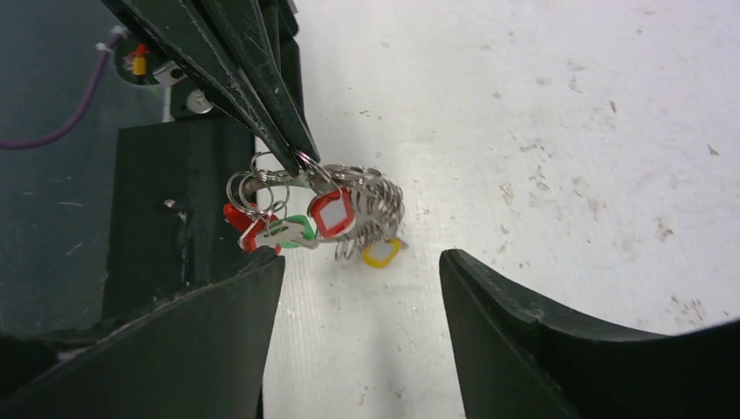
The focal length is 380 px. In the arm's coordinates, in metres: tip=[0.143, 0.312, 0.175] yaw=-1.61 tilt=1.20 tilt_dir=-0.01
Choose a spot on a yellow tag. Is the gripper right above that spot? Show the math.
Yellow tag: pixel (381, 252)
Where the gripper would land: (375, 298)
Gap right in the picture ≈ 0.007 m
Gap up in the picture ≈ 0.038 m
Picture right, in the arm's axes = (cos(yaw), sin(yaw)) = (cos(-1.61), sin(-1.61)) = (-0.039, -0.999)
Picture up, in the arm's axes = (-sin(yaw), cos(yaw)) = (0.999, -0.039)
Move = gap right × picture right + gap up × picture up = 0.007 × (-0.039, -0.999) + 0.038 × (0.999, -0.039) = (0.038, -0.008) m
Goal = tip + move = (0.143, 0.312) + (0.038, -0.008) = (0.181, 0.304) m
Distance to move = √(0.038² + (-0.008)²) = 0.039 m
Lined up (within 0.02 m)? 0.039 ≥ 0.02, so no
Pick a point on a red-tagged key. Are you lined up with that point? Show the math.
Red-tagged key: pixel (330, 209)
Where the gripper would land: (375, 298)
Gap right in the picture ≈ -0.014 m
Gap up in the picture ≈ 0.024 m
Picture right, in the arm's axes = (cos(yaw), sin(yaw)) = (cos(-1.61), sin(-1.61)) = (-0.039, -0.999)
Picture up, in the arm's axes = (-sin(yaw), cos(yaw)) = (0.999, -0.039)
Move = gap right × picture right + gap up × picture up = -0.014 × (-0.039, -0.999) + 0.024 × (0.999, -0.039) = (0.025, 0.013) m
Goal = tip + move = (0.143, 0.312) + (0.025, 0.013) = (0.168, 0.325) m
Distance to move = √(0.025² + 0.013²) = 0.028 m
Lined up (within 0.02 m)? 0.028 ≥ 0.02, so no
